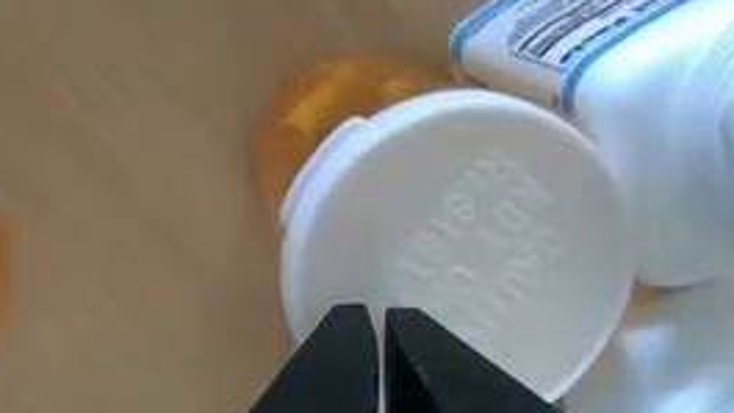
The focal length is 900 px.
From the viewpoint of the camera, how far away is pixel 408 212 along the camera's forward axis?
112mm

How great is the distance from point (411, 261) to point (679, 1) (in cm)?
5.3

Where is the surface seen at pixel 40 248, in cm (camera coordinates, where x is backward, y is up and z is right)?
(-16.8, -0.8, -6.2)

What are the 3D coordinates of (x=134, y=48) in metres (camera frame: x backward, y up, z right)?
(-0.163, 0.029, -0.043)

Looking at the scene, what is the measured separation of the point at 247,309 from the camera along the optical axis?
18.2cm

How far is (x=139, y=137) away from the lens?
0.550 feet

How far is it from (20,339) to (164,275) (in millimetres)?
30

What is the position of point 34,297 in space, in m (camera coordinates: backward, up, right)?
(-0.170, -0.018, -0.064)

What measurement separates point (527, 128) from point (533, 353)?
29 mm

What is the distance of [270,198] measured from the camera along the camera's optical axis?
17.6cm

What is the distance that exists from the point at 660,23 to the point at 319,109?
6.7cm

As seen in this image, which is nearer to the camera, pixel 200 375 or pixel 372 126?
pixel 372 126

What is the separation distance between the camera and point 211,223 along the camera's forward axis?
0.575 ft

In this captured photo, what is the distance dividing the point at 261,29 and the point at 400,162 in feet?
0.22

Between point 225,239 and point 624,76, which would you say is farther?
point 225,239

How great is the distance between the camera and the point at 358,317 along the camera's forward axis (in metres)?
0.10

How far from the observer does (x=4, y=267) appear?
0.17 m

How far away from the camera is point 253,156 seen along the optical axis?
0.17 m

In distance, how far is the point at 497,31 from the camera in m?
0.16

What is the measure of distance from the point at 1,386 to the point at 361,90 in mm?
91

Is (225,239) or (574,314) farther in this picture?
(225,239)
